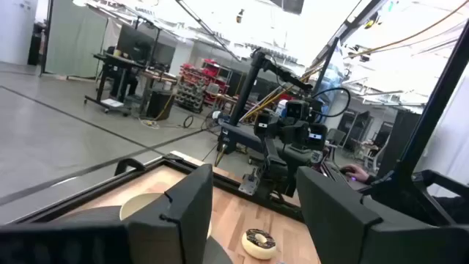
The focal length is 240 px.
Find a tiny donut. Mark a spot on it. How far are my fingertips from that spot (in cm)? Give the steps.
Where the fingertips would meet: at (258, 175), depth: about 11.0 cm
Tiny donut: at (258, 242), depth: about 48.2 cm
Forward = object depth - fingertip depth = 48.2 - 11.0 = 37.2 cm
Right of the fingertips: about 3.4 cm
Down from the fingertips: about 20.1 cm
Total distance = sqrt(forward^2 + right^2 + down^2) = sqrt(37.2^2 + 3.4^2 + 20.1^2) = 42.4 cm
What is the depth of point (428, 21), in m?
2.74
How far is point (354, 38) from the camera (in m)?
3.16
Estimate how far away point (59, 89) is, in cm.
367.9
